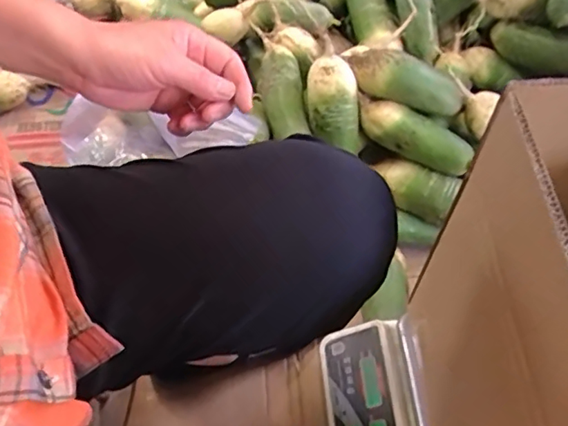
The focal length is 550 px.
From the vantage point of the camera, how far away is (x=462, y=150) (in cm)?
74.8

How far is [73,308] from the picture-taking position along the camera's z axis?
36.9cm

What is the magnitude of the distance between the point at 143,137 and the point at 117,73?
1.360 feet

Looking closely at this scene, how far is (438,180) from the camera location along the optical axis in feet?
2.473

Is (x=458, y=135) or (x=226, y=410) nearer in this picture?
(x=226, y=410)

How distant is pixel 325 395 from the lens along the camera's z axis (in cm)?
67.2

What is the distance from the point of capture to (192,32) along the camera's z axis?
413 mm

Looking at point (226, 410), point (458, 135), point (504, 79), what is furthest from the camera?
point (504, 79)

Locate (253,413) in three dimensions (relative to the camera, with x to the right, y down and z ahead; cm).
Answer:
(-3.9, 25.5, 69.7)

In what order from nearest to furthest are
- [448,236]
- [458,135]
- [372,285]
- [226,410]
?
[372,285] < [448,236] < [226,410] < [458,135]

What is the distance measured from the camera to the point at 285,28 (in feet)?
2.758

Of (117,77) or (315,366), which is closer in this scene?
(117,77)

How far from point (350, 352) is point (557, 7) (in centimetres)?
63.2

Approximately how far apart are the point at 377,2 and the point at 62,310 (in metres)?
0.709

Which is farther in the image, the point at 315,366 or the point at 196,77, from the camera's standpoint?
the point at 315,366

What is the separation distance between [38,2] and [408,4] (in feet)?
2.005

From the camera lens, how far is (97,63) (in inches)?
15.17

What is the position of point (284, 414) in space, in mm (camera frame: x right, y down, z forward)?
(0, 255, 696)

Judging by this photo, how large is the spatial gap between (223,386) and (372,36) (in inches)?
22.34

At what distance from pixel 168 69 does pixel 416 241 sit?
1.651ft

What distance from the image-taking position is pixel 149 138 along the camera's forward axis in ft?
2.587

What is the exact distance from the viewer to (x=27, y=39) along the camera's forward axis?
0.395m

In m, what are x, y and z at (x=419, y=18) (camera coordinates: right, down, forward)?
(0.207, -0.298, 0.840)
